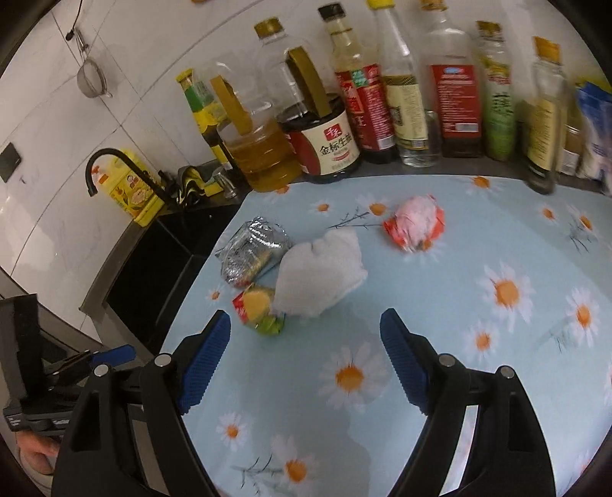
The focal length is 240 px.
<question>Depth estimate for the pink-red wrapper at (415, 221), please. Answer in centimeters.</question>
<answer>19.4</answer>
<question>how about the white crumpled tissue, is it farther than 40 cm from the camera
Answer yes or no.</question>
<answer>No</answer>
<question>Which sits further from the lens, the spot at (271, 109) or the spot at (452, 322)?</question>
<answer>spot at (271, 109)</answer>
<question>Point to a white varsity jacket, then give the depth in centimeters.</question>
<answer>White varsity jacket not visible</answer>
